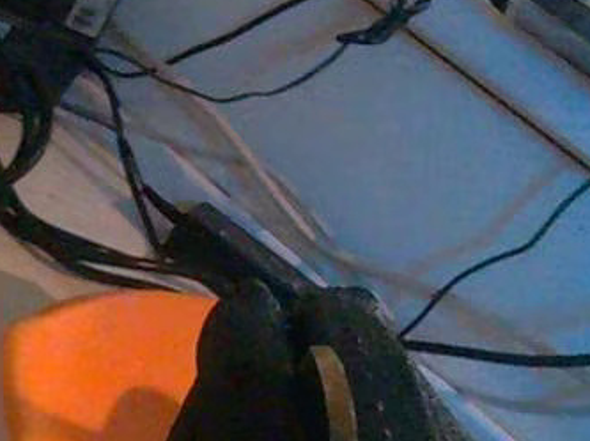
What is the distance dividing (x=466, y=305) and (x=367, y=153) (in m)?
0.117

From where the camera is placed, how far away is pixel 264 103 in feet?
1.616

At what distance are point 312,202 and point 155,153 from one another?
0.388 ft

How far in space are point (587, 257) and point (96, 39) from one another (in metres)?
0.346

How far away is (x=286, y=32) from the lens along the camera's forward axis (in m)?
0.485

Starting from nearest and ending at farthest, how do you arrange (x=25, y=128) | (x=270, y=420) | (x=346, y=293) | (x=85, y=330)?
1. (x=270, y=420)
2. (x=346, y=293)
3. (x=85, y=330)
4. (x=25, y=128)

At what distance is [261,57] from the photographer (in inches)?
19.30

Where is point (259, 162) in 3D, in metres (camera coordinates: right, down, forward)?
(-0.025, -0.039, 0.498)

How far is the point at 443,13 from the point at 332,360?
41.8 cm

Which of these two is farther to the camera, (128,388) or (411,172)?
(411,172)

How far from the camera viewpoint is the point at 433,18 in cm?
45.8

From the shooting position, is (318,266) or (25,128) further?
(318,266)

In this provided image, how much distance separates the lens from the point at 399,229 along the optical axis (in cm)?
47.4

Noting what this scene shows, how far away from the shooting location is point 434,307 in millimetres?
471

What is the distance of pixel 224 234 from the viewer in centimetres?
45.9

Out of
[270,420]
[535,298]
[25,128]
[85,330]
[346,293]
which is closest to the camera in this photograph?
[270,420]

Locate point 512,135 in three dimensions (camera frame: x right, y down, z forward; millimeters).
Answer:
(131, -50, 451)

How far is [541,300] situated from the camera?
0.452m

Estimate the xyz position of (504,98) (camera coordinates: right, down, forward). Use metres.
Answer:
(0.125, -0.073, 0.451)

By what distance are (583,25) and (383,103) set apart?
0.123 m

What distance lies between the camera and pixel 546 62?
440 millimetres

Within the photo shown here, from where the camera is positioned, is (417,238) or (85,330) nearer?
(85,330)

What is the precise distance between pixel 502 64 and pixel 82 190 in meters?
0.267
